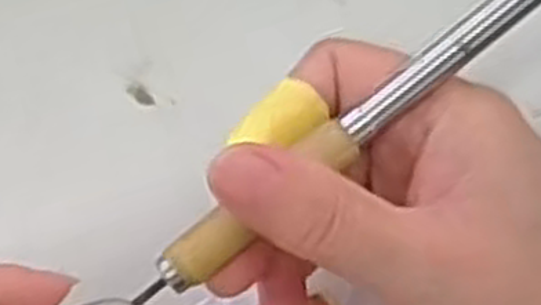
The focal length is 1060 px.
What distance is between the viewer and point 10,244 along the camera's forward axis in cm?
32.7

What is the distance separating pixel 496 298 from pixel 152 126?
0.146 meters

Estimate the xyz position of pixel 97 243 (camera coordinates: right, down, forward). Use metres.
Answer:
(-0.053, 0.028, 0.327)

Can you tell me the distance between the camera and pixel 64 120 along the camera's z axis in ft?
1.140

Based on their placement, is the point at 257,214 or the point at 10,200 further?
the point at 10,200

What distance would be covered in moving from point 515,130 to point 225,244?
0.073 metres

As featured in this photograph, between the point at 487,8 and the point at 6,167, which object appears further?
the point at 6,167

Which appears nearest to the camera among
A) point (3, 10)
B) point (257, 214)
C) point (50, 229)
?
point (257, 214)

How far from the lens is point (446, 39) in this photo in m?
0.251

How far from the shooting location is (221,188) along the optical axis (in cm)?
23.4

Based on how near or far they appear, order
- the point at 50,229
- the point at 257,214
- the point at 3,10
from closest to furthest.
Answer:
the point at 257,214 < the point at 50,229 < the point at 3,10

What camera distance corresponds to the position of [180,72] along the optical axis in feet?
1.158

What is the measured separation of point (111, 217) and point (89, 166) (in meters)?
0.020

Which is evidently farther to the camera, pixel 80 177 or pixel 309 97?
pixel 80 177

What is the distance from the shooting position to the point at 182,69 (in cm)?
35.3

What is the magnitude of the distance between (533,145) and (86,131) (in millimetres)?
155

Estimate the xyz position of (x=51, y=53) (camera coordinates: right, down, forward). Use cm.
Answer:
(-7.4, -3.4, 35.8)

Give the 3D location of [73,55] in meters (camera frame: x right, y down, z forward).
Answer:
(-0.066, -0.033, 0.357)

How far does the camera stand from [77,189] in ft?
1.105

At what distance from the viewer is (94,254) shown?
32.5 centimetres

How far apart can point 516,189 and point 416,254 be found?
29 mm

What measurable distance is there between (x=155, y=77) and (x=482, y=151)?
14.1 centimetres

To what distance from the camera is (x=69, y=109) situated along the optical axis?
35.0 cm
